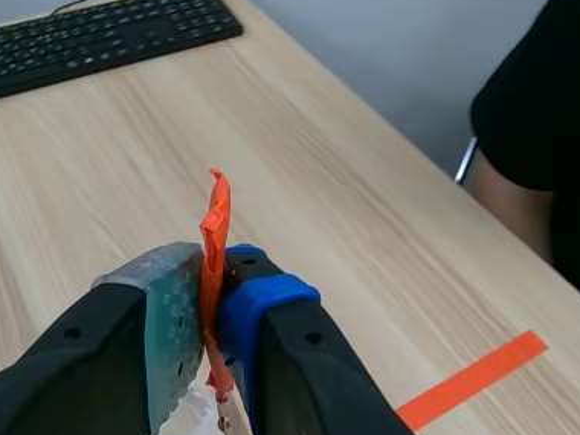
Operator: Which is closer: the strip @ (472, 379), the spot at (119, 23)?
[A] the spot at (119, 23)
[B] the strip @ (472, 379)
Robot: B
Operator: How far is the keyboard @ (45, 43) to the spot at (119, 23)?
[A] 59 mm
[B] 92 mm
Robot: B
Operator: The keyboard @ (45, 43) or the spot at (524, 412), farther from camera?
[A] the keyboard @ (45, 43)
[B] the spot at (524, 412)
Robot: A
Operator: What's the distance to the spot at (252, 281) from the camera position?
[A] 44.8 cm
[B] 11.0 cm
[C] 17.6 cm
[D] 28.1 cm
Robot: B
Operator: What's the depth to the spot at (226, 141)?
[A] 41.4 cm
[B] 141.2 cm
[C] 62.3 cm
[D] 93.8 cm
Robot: C
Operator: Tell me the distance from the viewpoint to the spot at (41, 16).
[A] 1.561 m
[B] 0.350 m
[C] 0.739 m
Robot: C
